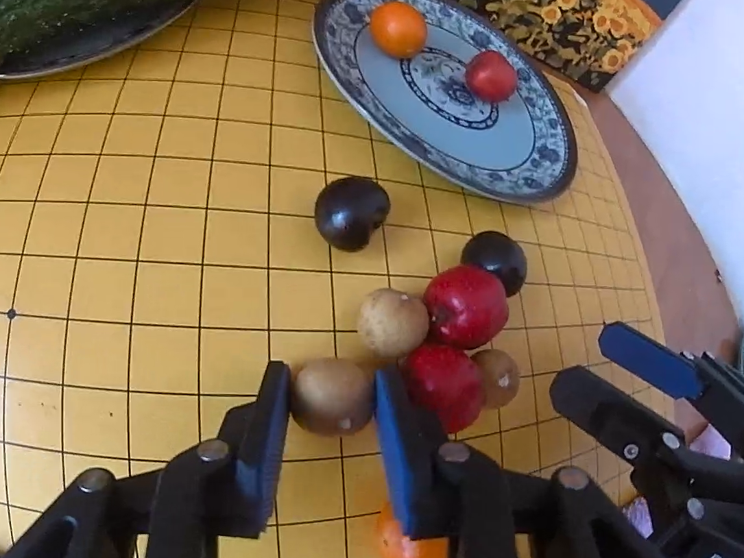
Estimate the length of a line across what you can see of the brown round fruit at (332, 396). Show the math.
Actual size ≈ 2.3 cm
Endpoints: (330, 436), (334, 358)
Apparent size = √((334 - 330)² + (436 - 358)²) = 78 px
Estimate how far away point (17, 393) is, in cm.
9.9
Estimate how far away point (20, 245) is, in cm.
11.5
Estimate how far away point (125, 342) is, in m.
0.118
